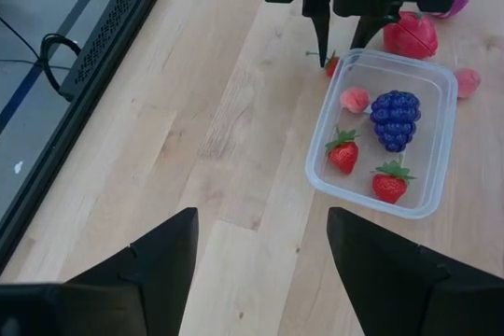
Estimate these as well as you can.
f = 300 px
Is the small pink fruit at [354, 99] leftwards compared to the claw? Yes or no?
No
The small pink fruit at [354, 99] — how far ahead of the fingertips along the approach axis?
0.253 m
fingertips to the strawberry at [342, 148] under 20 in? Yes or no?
Yes
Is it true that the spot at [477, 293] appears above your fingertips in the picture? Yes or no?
No
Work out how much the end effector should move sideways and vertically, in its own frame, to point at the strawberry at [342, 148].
Right by 0.099 m and down by 0.031 m
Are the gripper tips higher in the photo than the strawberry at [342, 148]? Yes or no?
No
